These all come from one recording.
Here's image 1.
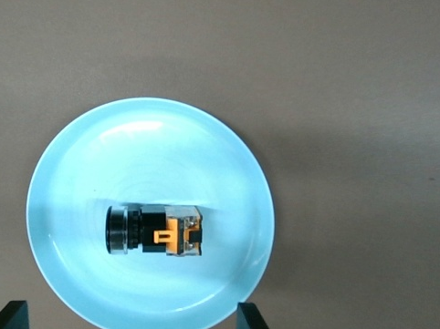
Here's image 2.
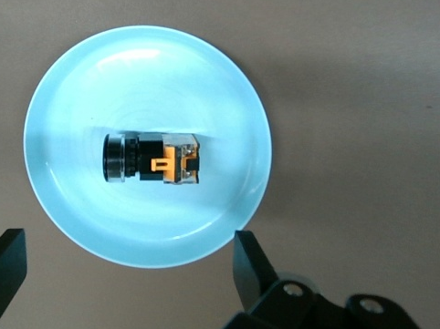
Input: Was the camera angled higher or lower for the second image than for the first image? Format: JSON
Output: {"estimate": "lower"}
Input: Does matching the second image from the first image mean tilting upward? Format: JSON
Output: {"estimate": "no"}
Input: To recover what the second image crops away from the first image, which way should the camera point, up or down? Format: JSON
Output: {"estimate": "up"}
